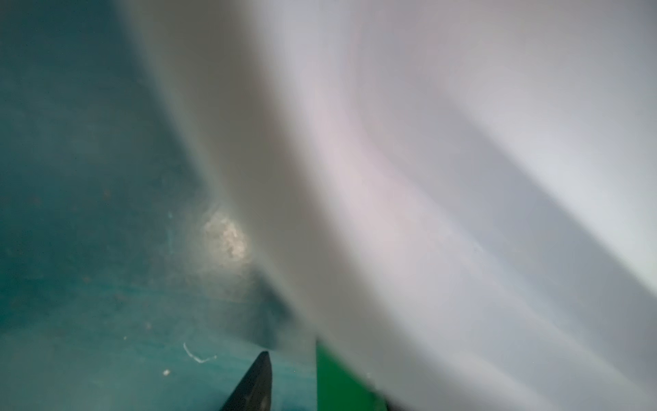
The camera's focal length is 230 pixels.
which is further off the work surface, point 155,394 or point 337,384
It's point 337,384.
